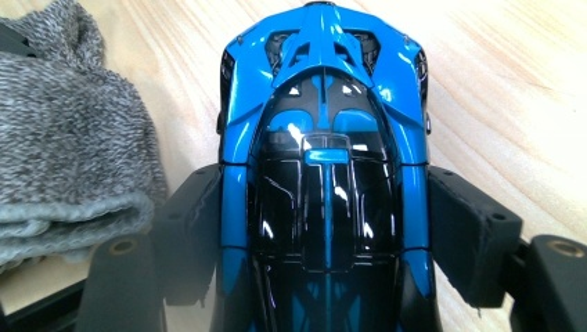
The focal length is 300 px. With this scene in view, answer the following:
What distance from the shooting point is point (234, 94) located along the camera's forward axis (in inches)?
3.32

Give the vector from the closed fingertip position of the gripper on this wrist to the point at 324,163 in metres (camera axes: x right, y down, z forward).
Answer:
(-0.001, -0.007, -0.035)

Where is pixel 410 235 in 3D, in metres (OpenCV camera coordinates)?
(0.030, 0.018, 0.078)

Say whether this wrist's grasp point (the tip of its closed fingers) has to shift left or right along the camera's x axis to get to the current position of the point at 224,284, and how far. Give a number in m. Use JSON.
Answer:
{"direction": "left", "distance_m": 0.026}

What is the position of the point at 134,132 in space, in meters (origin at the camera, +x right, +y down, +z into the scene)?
(-0.067, -0.014, 0.127)

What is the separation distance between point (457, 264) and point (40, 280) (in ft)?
0.507

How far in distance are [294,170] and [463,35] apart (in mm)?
139

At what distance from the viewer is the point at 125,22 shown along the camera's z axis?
16.9cm

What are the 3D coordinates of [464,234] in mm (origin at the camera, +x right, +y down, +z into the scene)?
(40, 16, 69)

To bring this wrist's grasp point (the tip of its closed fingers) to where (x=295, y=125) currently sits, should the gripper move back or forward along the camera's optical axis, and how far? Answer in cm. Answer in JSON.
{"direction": "back", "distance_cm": 3.1}

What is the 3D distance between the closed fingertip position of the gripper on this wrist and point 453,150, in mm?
70

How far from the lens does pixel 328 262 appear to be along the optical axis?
0.075m

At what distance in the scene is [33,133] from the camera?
0.339 ft

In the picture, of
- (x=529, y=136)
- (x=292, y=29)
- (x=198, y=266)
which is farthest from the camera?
(x=529, y=136)

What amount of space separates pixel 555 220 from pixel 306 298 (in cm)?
11.8

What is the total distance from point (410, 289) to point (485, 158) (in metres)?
0.090

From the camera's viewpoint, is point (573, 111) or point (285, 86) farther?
point (573, 111)

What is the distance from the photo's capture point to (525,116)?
5.55 inches

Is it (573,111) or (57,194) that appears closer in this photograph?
(57,194)

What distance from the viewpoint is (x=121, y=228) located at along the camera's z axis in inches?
4.50

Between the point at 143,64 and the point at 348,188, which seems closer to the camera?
the point at 348,188

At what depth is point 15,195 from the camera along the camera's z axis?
3.65 inches

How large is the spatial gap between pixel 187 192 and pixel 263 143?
0.023m

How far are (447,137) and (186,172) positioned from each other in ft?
0.398

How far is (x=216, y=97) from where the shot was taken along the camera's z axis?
0.150 metres

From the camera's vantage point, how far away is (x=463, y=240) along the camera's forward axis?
70 millimetres

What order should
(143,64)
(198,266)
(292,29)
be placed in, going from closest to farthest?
(198,266) < (292,29) < (143,64)
